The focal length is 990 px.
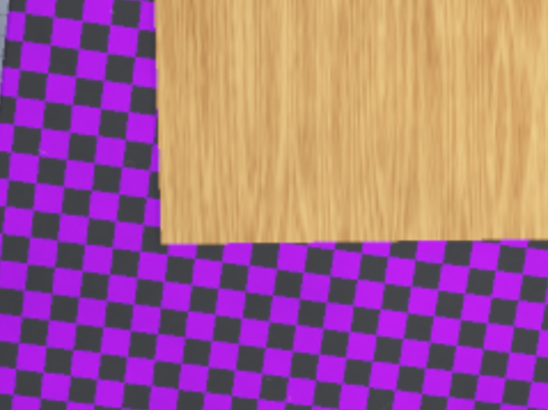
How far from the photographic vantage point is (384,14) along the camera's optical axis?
431 mm

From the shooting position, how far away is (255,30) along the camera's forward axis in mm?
434

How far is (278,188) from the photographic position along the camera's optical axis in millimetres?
447

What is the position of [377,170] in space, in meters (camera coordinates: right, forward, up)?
(0.047, 0.444, 0.016)

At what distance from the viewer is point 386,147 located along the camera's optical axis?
1.451ft

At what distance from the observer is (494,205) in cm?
44.6

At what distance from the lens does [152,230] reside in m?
0.453

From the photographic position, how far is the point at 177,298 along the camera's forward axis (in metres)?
0.459

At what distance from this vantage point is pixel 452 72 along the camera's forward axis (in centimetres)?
43.5

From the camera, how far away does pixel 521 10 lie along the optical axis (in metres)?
0.429

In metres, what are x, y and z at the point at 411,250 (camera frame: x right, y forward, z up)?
(0.063, 0.453, -0.021)
